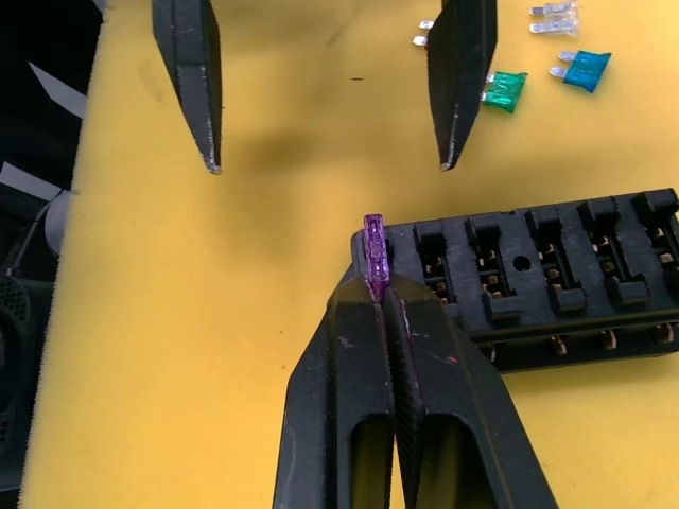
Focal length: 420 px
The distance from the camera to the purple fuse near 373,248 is four inches.
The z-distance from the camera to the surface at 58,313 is six inches.
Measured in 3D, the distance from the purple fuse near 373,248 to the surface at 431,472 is two inches.
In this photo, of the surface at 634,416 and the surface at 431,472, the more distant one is the surface at 634,416.
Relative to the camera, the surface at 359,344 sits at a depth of three inches.
